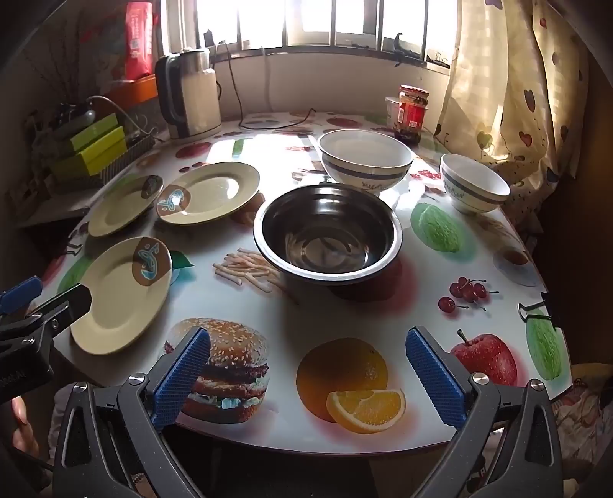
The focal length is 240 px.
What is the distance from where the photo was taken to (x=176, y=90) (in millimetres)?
365

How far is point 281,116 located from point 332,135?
0.42 m

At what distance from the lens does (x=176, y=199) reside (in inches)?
11.06

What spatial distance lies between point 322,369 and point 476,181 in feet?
1.11

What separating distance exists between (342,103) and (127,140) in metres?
0.65

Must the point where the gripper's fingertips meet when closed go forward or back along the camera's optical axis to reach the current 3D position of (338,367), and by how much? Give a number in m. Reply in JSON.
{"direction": "forward", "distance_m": 0.027}

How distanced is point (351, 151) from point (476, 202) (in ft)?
0.58

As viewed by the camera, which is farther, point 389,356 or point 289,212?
point 289,212

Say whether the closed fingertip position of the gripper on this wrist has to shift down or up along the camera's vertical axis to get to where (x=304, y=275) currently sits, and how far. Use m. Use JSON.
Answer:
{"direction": "up", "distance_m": 0.026}

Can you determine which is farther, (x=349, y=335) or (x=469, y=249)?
(x=469, y=249)

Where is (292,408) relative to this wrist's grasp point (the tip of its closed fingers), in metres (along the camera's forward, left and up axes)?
(0.008, 0.010, -0.063)

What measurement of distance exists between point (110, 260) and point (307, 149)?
1.203ft

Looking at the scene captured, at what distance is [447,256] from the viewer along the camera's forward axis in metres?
0.23

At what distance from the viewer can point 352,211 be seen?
0.774 ft

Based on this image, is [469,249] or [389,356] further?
[469,249]

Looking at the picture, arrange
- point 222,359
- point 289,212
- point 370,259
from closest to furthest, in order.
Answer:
point 222,359 < point 370,259 < point 289,212

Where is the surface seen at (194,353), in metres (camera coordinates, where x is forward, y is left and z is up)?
(0.091, 0.050, -0.041)

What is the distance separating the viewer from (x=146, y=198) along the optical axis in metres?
0.29

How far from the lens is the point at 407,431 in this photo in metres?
0.12

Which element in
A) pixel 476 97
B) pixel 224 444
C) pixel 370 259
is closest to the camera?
pixel 224 444

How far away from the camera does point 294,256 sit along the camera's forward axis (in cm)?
22.3

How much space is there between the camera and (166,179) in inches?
13.69

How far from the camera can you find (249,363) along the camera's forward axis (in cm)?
15.9

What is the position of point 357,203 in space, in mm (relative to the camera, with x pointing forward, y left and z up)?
(233, -52, 58)

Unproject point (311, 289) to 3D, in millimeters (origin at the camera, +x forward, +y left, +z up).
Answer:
(202, -5, -25)

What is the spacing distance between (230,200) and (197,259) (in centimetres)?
9.2

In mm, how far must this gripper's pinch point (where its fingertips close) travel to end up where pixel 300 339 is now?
49
